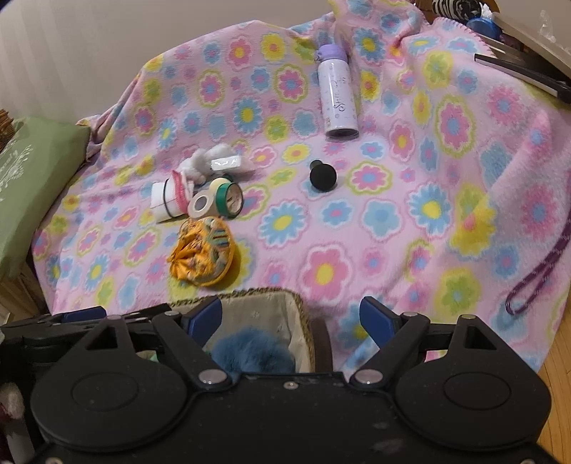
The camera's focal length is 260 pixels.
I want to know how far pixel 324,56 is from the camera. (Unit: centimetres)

Somewhere near 42.8 cm.

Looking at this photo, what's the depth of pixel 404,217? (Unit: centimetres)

I'd say 29.5 cm.

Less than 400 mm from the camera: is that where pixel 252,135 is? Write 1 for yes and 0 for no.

0

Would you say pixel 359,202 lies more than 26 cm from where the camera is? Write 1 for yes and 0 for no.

1

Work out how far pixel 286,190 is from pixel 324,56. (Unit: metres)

Straight line: 0.288 m.

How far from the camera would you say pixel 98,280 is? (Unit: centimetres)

35.2 cm from the camera.

